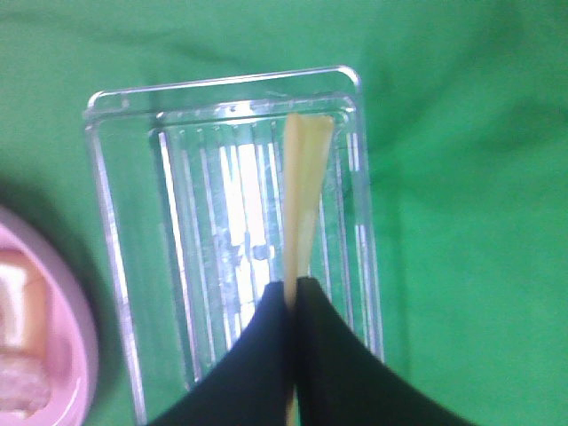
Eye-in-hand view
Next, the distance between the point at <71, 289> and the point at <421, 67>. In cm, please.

23.2

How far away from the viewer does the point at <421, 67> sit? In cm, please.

23.0

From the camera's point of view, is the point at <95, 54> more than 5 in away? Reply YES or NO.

YES.

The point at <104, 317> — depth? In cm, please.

28.9

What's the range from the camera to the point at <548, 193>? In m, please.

0.229

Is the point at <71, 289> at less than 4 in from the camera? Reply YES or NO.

NO.

